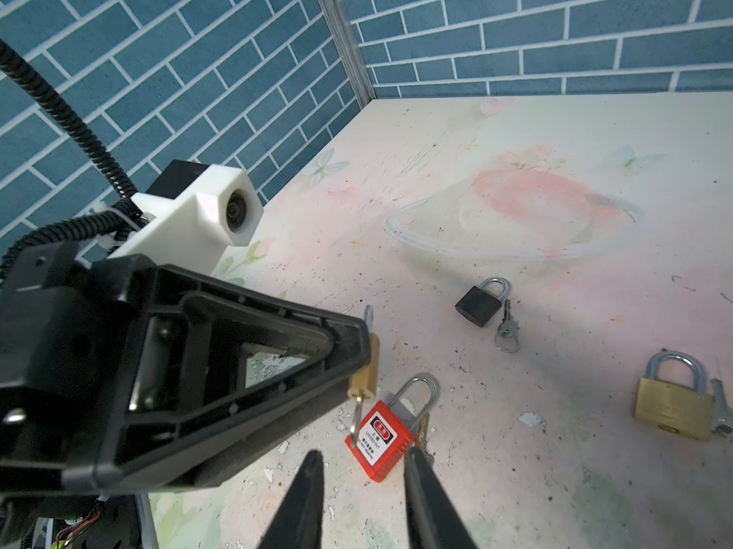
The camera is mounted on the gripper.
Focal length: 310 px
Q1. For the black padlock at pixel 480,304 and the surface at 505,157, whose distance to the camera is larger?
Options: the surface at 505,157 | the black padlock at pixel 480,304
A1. the surface at 505,157

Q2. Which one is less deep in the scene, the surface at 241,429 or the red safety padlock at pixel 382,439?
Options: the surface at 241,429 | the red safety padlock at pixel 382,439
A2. the surface at 241,429

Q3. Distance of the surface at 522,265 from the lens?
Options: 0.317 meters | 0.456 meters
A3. 0.317 meters

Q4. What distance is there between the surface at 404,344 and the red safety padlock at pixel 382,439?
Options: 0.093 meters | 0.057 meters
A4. 0.093 meters

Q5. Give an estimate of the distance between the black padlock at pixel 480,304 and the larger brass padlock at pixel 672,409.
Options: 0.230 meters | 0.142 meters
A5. 0.142 meters

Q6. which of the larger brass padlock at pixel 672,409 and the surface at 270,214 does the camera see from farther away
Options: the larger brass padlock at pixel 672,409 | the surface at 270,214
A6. the surface at 270,214

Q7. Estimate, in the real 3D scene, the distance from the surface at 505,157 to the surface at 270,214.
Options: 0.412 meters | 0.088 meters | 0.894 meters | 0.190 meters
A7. 0.412 meters

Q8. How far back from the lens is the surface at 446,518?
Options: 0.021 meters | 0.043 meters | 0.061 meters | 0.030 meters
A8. 0.061 meters

